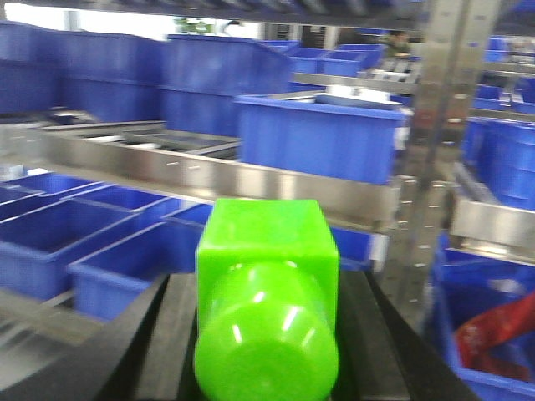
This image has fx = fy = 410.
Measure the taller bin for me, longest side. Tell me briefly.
Somewhere around 33.1 cm.

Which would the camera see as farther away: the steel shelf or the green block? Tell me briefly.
I think the steel shelf.

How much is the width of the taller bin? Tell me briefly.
Close to 15.4 cm.

